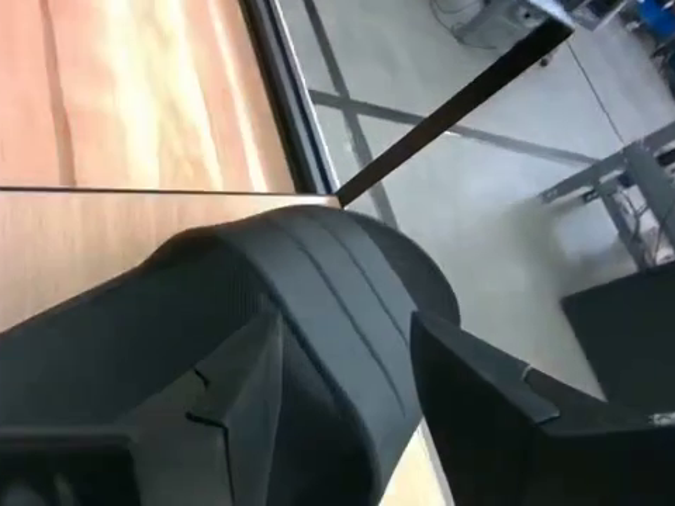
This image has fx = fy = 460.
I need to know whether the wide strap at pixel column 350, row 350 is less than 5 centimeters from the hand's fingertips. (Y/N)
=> Y
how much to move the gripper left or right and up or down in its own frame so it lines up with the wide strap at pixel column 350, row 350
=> right 0.1 centimeters / down 2.4 centimeters
